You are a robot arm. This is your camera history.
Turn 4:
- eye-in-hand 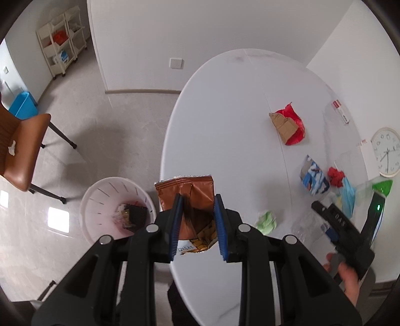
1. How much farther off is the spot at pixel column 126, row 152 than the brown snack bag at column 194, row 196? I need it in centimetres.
approximately 87.2 centimeters
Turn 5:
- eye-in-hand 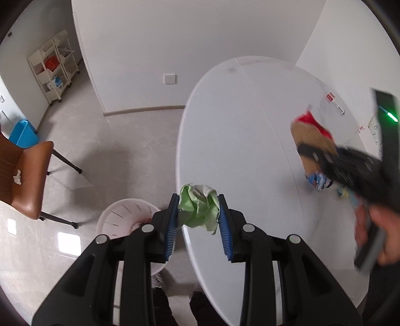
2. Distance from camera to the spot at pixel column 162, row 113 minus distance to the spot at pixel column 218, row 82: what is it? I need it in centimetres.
approximately 88.1 centimeters
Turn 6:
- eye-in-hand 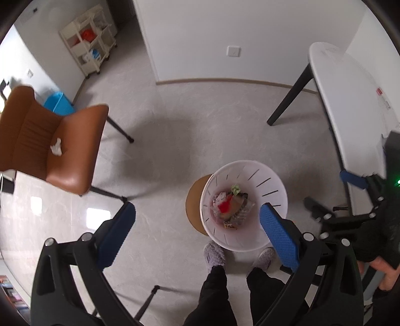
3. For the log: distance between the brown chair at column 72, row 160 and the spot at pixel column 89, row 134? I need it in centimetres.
approximately 14.1 centimeters
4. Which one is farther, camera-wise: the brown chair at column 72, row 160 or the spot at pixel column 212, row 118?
the spot at pixel column 212, row 118
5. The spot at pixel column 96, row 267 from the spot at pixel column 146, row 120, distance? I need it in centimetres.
approximately 115.7 centimeters
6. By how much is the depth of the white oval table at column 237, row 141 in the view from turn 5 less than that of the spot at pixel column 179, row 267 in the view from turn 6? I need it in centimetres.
48.2 centimeters
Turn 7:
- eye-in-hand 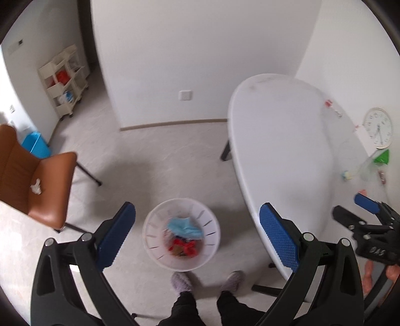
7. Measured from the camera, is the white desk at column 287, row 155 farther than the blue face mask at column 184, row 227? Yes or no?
no
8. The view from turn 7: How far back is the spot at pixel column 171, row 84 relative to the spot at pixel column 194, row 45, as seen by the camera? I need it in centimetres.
approximately 24.9 centimeters
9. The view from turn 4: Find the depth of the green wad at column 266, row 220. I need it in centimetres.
approximately 21.2 centimeters
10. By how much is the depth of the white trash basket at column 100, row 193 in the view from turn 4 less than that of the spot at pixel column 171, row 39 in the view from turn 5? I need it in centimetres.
27.9 centimeters
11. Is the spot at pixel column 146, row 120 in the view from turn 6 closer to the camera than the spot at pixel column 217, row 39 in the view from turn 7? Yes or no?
no
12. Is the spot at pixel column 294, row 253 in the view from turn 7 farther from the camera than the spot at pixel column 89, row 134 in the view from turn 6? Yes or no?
no
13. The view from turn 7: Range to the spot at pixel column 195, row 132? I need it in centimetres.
approximately 138.9 centimeters
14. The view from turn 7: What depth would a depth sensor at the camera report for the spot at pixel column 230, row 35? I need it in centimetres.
approximately 75.9 centimeters
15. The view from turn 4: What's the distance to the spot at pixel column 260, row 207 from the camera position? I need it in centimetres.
approximately 24.4 centimeters
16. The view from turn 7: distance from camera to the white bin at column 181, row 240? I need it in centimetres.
approximately 58.4 centimeters
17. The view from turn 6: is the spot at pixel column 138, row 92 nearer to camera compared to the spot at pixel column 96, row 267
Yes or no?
no
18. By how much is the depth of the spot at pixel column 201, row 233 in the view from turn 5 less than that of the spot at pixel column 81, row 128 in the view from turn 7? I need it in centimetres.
112.2 centimeters
